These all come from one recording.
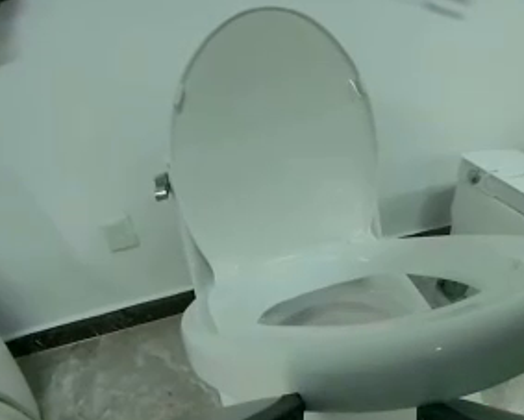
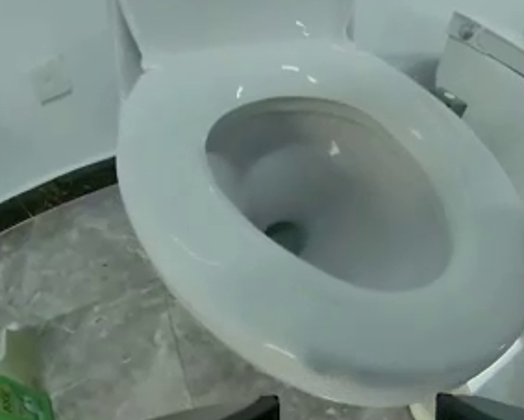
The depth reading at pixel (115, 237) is 74.0 cm.
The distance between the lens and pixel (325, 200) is 48.0 cm.
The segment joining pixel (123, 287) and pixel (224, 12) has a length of 56.9 cm.
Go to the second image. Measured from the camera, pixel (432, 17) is 75.0 cm away.
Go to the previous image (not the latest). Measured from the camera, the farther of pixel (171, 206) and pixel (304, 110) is pixel (171, 206).
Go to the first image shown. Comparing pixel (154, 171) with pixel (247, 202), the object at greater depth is pixel (154, 171).
